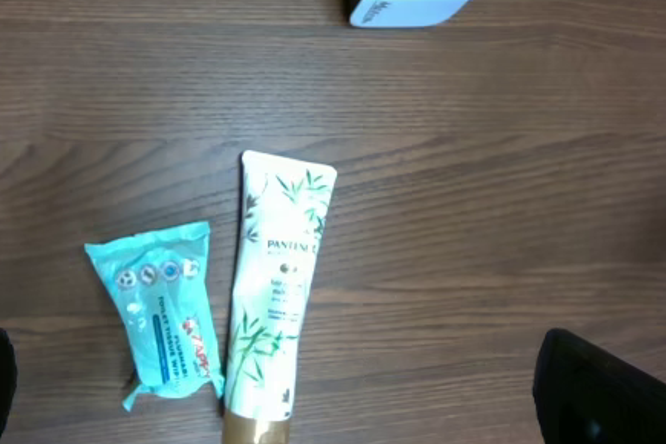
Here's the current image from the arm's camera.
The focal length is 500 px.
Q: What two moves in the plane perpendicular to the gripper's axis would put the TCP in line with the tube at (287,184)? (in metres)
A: Move the gripper 0.014m right and 0.094m down.
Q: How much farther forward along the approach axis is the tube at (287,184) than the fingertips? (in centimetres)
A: Something like 26.3cm.
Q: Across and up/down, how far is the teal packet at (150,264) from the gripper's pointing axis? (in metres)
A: Shift 0.082m left and 0.134m down.
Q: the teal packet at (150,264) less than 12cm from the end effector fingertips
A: No
